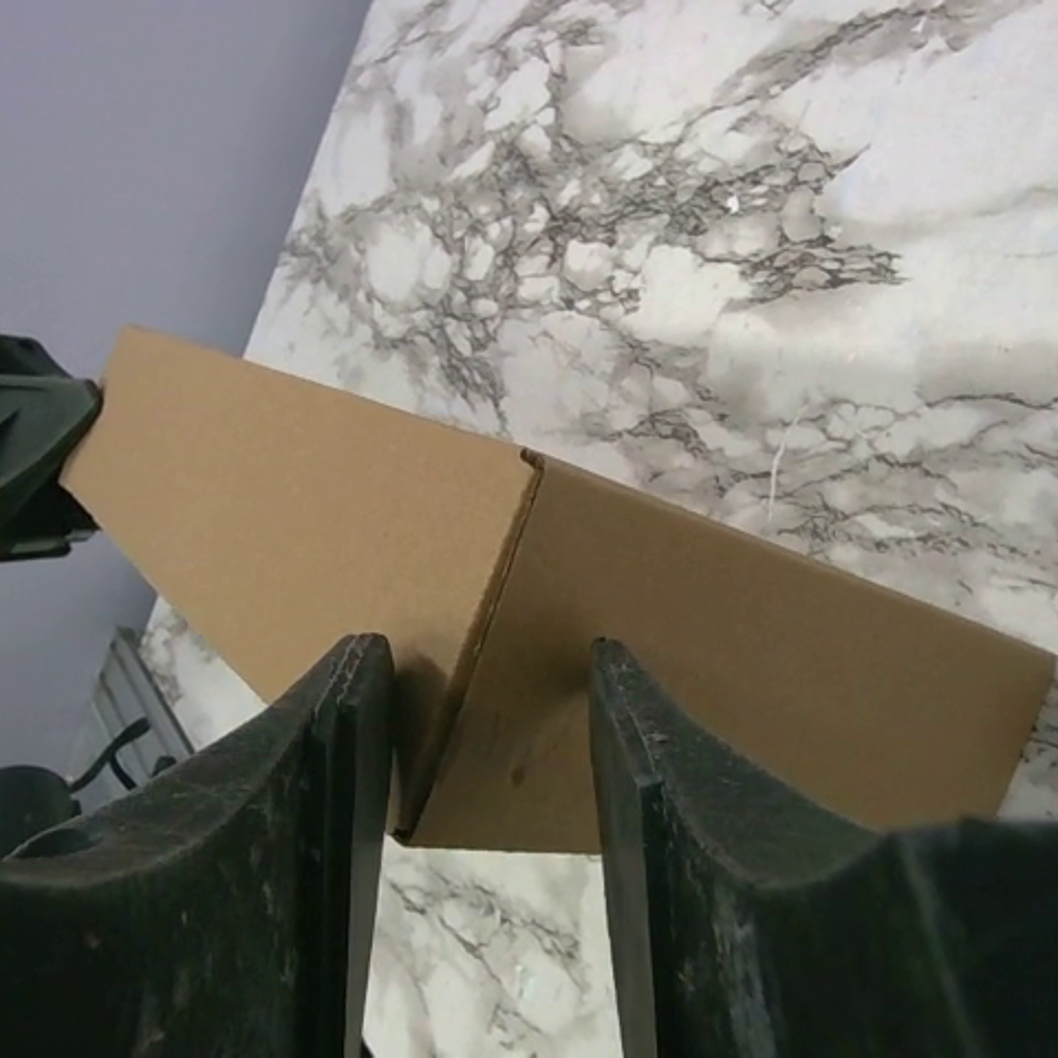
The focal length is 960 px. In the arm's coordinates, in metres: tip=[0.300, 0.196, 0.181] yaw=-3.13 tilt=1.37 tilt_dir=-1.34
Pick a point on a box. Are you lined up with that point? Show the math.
Box: at (316, 516)
Spot straight below the gripper: (492, 656)
Gap right in the picture ≈ -0.048 m
Gap up in the picture ≈ 0.039 m
Picture right, in the arm's axes = (cos(yaw), sin(yaw)) = (cos(-3.13), sin(-3.13)) = (-1.000, -0.012)
Picture up, in the arm's axes = (-sin(yaw), cos(yaw)) = (0.012, -1.000)
Move = gap right × picture right + gap up × picture up = -0.048 × (-1.000, -0.012) + 0.039 × (0.012, -1.000) = (0.048, -0.038) m
Target = tip + move = (0.300, 0.196) + (0.048, -0.038) = (0.348, 0.158) m
Distance to move = √(0.048² + (-0.038)²) = 0.061 m
Lined up (within 0.02 m)? 0.061 ≥ 0.02, so no
